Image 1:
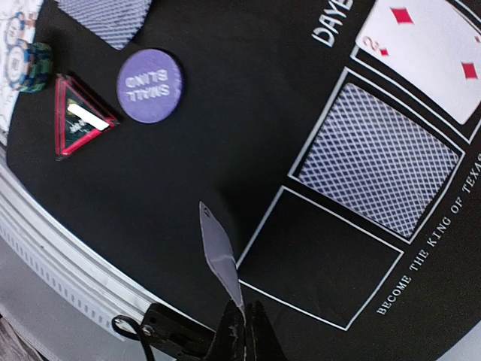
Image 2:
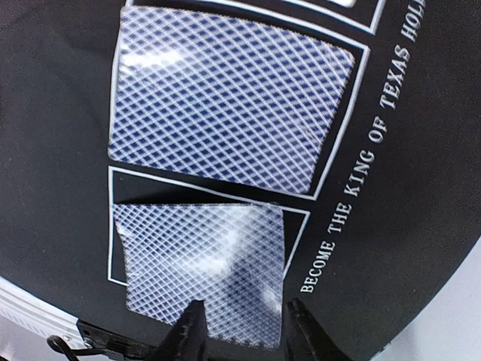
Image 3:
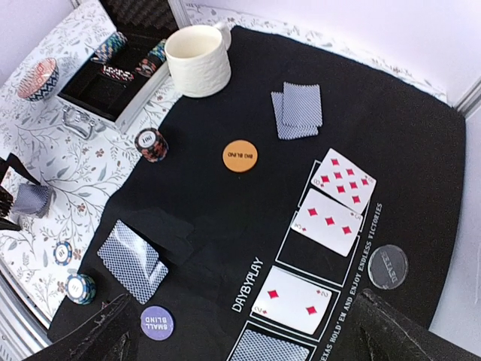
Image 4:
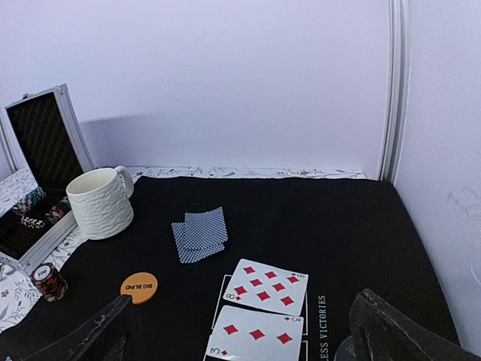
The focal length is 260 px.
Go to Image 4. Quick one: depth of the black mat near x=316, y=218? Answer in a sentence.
The black mat near x=316, y=218 appears at a camera distance of 0.371 m.
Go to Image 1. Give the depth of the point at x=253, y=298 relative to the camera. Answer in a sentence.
The point at x=253, y=298 sits 0.170 m from the camera.
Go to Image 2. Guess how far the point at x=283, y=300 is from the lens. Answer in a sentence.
The range from the camera to the point at x=283, y=300 is 0.136 m.
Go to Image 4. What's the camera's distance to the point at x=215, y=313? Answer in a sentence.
From where the picture was taken, the point at x=215, y=313 is about 0.239 m away.
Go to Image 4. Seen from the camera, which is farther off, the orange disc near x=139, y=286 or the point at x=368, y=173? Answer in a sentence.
Of the orange disc near x=139, y=286 and the point at x=368, y=173, the more remote from the camera is the point at x=368, y=173.
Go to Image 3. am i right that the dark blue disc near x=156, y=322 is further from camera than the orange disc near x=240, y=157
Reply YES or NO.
NO
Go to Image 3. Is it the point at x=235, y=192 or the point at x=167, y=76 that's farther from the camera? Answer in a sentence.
Between the point at x=167, y=76 and the point at x=235, y=192, the one that lies farther from the camera is the point at x=167, y=76.
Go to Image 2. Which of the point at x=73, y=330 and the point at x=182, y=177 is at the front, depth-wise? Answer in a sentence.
Of the point at x=182, y=177 and the point at x=73, y=330, the one nearer the lens is the point at x=182, y=177.
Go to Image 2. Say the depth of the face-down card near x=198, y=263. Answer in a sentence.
The camera is separated from the face-down card near x=198, y=263 by 0.116 m.
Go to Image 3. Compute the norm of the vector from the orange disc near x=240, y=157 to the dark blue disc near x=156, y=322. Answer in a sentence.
As the crow flies, the orange disc near x=240, y=157 to the dark blue disc near x=156, y=322 is 0.252 m.
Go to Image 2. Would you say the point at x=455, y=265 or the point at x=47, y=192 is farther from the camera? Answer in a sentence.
Between the point at x=455, y=265 and the point at x=47, y=192, the more distant from the lens is the point at x=455, y=265.
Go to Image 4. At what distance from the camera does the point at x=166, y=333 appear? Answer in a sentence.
Judging by eye, the point at x=166, y=333 is 0.219 m from the camera.
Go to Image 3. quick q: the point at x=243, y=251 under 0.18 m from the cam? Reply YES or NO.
NO
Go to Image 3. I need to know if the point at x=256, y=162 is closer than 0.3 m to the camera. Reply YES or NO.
NO
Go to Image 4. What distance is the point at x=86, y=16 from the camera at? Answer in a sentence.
Along the camera's viewing axis, the point at x=86, y=16 is 0.444 m out.
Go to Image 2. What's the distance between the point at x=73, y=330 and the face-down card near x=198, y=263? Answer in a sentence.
The point at x=73, y=330 and the face-down card near x=198, y=263 sit about 0.196 m from each other.
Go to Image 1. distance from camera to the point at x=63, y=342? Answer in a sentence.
Judging by eye, the point at x=63, y=342 is 0.219 m from the camera.
